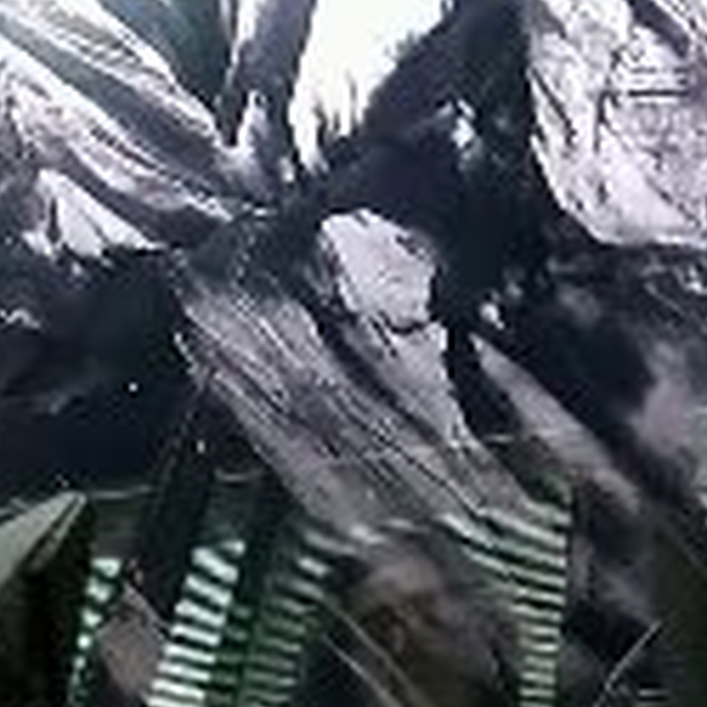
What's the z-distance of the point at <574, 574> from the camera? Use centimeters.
37.0 cm

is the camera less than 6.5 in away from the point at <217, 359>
no

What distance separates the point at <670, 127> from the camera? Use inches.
11.4 in

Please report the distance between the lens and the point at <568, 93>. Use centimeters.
28.8 cm

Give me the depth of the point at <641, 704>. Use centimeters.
39.7 cm

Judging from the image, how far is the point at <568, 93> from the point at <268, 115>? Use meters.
0.068 m

